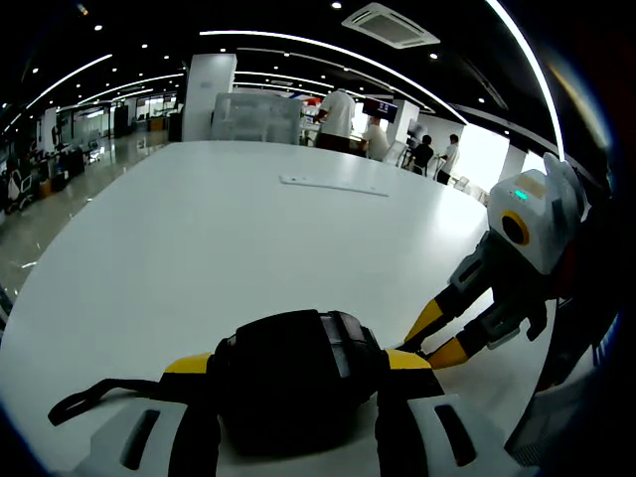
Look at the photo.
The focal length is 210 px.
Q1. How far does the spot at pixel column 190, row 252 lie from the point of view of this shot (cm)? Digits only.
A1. 21.3

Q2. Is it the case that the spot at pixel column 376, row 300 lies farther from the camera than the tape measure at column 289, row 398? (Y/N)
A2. Y

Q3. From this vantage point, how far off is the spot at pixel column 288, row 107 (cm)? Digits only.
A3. 94.4

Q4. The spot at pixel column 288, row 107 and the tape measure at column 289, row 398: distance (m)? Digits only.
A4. 1.213

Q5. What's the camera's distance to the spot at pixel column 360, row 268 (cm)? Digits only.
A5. 25.1

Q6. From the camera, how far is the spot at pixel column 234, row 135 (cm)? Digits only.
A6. 92.5

